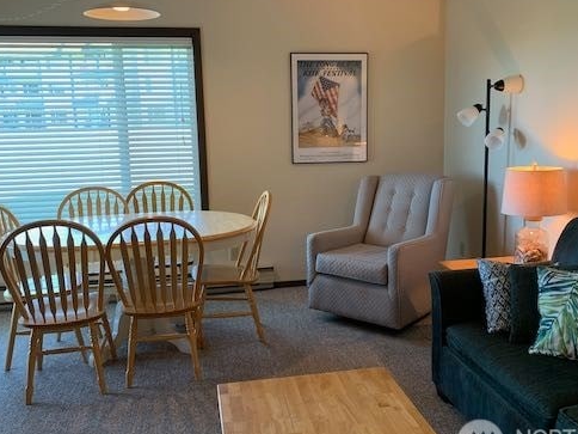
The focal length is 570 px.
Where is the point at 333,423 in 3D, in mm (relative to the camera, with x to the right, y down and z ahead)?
(150, 689, 1909)

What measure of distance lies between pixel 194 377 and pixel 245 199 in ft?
5.90

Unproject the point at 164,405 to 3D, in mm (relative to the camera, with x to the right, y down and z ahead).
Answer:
(-606, 918, 2815)

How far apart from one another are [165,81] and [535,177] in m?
2.82

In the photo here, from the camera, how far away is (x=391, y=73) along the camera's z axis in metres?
4.61

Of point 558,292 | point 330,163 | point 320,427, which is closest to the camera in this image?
point 320,427

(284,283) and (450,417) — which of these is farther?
(284,283)

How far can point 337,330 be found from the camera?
12.2 ft

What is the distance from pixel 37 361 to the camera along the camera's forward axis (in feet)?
10.9

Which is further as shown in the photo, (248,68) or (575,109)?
(248,68)

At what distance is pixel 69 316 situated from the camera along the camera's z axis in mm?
2902

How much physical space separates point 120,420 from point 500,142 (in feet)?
8.83

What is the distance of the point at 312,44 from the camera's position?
4483 mm

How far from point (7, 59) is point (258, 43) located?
6.00 ft

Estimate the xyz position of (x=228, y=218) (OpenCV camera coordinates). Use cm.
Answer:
(-38, 1, 366)

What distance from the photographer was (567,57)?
10.2 feet

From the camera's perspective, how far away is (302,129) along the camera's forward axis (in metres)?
4.56

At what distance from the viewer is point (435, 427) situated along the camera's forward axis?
254 centimetres

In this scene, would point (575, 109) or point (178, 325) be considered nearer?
point (575, 109)

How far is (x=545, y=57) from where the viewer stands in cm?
331

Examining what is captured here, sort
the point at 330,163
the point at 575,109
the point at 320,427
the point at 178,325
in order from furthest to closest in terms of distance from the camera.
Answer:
1. the point at 330,163
2. the point at 178,325
3. the point at 575,109
4. the point at 320,427

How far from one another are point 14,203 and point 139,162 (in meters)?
0.96

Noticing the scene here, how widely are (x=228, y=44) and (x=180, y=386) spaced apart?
103 inches
